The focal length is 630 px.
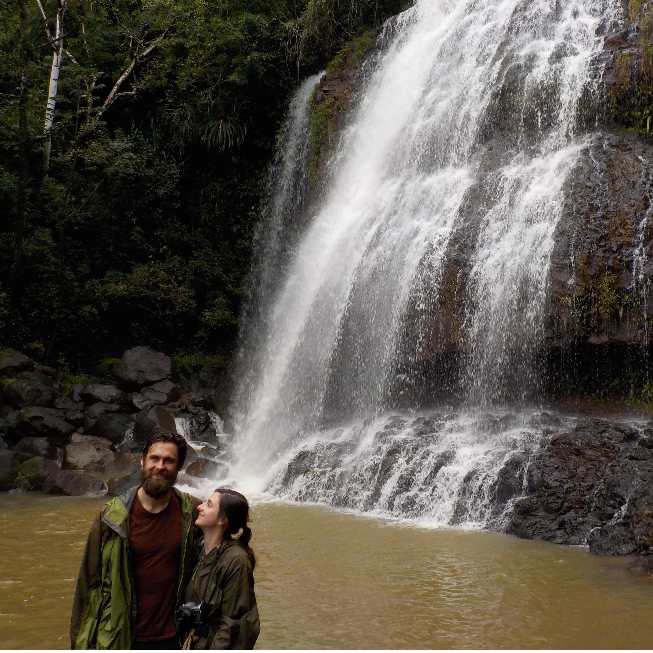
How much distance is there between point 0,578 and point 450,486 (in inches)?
215

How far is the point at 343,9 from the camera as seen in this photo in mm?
18219

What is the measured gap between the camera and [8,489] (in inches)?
399

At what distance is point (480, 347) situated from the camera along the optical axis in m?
10.7

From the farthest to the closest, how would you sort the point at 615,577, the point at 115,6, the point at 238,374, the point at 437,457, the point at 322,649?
the point at 115,6, the point at 238,374, the point at 437,457, the point at 615,577, the point at 322,649

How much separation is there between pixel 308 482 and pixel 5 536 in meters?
4.29

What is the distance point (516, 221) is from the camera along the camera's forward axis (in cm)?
1118

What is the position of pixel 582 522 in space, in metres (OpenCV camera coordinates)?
(2.99, 2.29, 7.31)

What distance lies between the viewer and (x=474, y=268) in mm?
11148

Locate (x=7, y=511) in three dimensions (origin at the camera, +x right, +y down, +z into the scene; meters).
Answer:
(-4.42, 2.57, 8.69)

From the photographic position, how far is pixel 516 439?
356 inches

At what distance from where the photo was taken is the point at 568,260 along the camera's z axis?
10.2 metres

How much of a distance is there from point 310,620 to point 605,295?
7181 millimetres

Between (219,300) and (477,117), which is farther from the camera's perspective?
(219,300)

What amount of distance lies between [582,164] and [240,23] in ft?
37.9

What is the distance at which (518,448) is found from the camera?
28.8 feet

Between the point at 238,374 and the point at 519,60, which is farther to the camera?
the point at 238,374

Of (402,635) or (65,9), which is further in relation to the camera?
(65,9)

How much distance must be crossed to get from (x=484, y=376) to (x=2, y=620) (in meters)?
8.02

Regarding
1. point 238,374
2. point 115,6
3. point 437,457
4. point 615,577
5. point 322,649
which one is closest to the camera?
point 322,649

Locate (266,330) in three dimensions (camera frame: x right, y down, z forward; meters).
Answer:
(-1.54, 0.11, 16.12)

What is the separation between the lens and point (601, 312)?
974 centimetres

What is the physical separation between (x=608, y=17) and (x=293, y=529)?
12.3m
